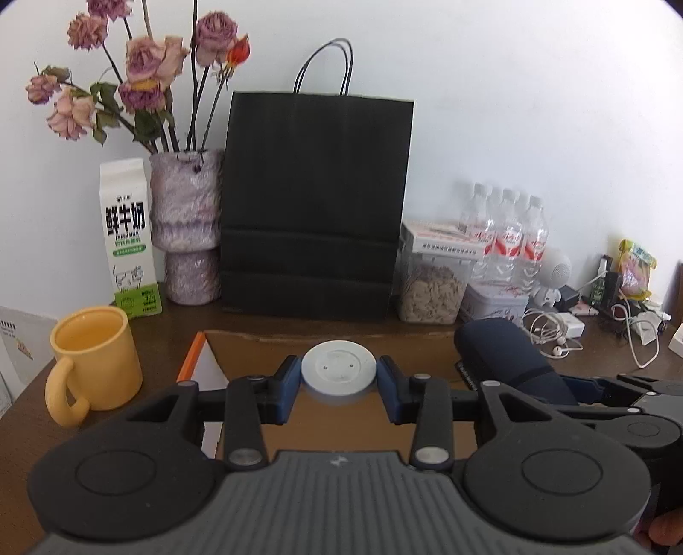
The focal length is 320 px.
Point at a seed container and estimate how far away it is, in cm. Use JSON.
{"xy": [430, 290], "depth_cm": 46.7}
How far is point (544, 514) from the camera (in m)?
0.036
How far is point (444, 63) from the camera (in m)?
0.438
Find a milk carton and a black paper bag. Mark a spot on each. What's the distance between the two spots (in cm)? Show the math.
Milk carton: pixel (130, 239), depth ≈ 37.6 cm
Black paper bag: pixel (316, 204), depth ≈ 42.7 cm
Gap in the image plane ≈ 26.6 cm
Depth gap = 42.7 − 37.6 = 5.1 cm
Distance = √(gap in the image plane² + depth gap²) = √(26.6² + 5.1²) = 27.1 cm
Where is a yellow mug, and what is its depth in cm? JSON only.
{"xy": [91, 354], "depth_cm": 22.2}
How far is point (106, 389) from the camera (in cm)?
24.1
